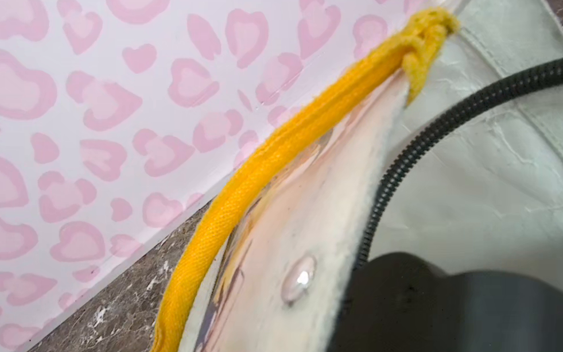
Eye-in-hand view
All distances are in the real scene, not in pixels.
* **measured distance pixel x=273, y=43 to pixel x=121, y=168:** 10 inches
* **pixel x=290, y=105 depth (from camera):** 23 inches
* **larger camera distance pixel x=222, y=43 or pixel x=109, y=257:** pixel x=109, y=257
* **point-to-point distance pixel x=290, y=105–pixel x=110, y=60:** 10 inches
* **pixel x=273, y=43 depth (from camera):** 20 inches
* **camera-to-pixel x=121, y=168 distance:** 20 inches
